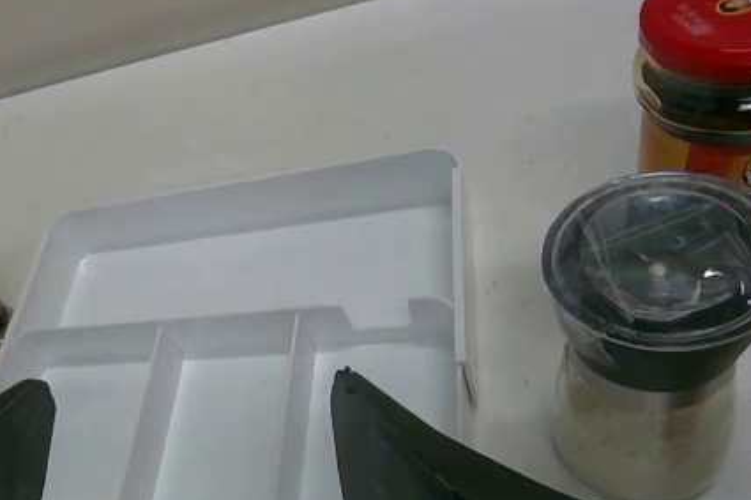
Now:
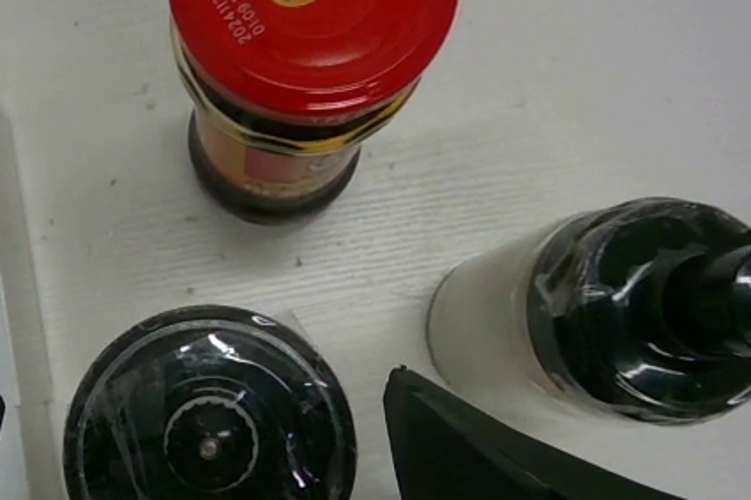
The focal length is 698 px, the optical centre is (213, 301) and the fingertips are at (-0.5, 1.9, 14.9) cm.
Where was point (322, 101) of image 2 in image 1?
out of view
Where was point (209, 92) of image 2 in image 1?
[660, 91]
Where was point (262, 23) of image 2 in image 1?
[711, 25]
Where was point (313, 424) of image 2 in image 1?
out of view
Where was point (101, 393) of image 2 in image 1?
[576, 215]
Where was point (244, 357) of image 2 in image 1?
[693, 195]
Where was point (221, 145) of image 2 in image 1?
[663, 158]
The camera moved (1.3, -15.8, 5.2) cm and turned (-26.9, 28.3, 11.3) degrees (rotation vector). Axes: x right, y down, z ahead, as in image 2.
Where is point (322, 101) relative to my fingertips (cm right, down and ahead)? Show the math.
Match in image 1: out of view, so can't triangulate
Estimated depth ≈ 15.3 cm
Right of the camera = (x − centre x) × depth ÷ focal length = (322 − 213) × 15.3 ÷ 698 = 2.4 cm
Down from the camera = (y − centre y) × depth ÷ focal length = (101 − 301) × 15.3 ÷ 698 = -4.4 cm
From the fingertips = (right, down, depth) − fingertips = (2.4, -4.4, 15.3) − (-0.5, 1.9, 14.9) = (2.9, -6.3, 0.4) cm
If I closed now, would that point be between the fingertips? no
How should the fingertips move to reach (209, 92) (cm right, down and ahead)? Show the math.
Match in image 1: (660, 91)
Lens distortion: small
Corrected for the turn = (660, 91) rotated by (26.9, -28.3, -11.3) degrees = (240, -350)
Parallax in y = -350 − 92 = -442 px
Pixels from centre = -350 − 301 = -651 px
Depth = (focal length × move down − pixels from centre × move ahead) ÷ parallax = (698 × (-15.8) − (-651) × 5.2) ÷ (-442) = (-11028.4 − (-3385.2)) ÷ (-442) = -7643.2 ÷ (-442) = 17.3 cm
Right of the camera = (x − centre x) × depth ÷ focal length = (209 − 213) × 17.3 ÷ 698 = -0.1 cm
Down from the camera = (y − centre y) × depth ÷ focal length = (92 − 301) × 17.3 ÷ 698 = -5.2 cm
From the fingertips = (right, down, depth) − fingertips = (-0.1, -5.2, 17.3) − (-0.5, 1.9, 14.9) = (0.4, -7.1, 2.4) cm
If I closed now, would that point be between the fingertips? no
